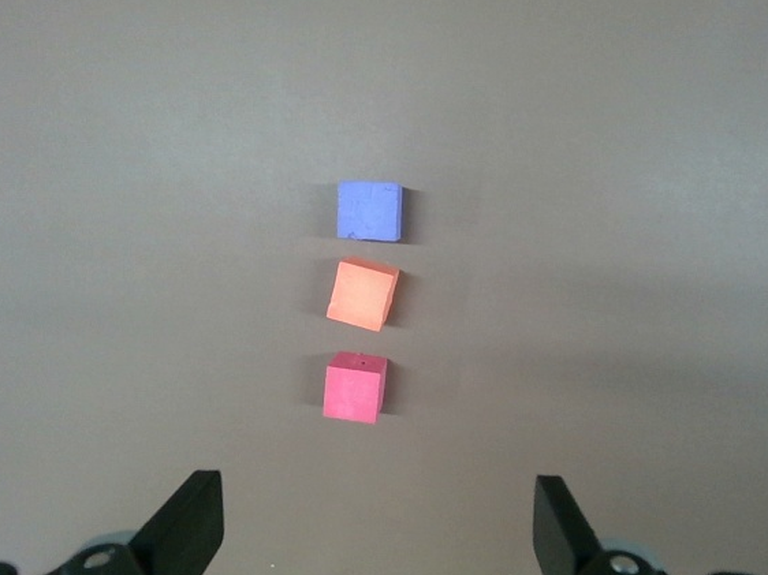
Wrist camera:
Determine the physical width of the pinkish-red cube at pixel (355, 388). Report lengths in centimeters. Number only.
6.8

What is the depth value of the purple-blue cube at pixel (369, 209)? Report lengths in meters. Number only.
0.546

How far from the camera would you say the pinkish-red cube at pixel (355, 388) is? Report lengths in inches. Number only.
22.8

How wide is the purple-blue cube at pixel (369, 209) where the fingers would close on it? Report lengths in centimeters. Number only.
6.8

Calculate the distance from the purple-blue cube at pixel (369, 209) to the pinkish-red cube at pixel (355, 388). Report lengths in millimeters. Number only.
194

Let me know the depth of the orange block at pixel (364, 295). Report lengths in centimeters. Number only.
56.4

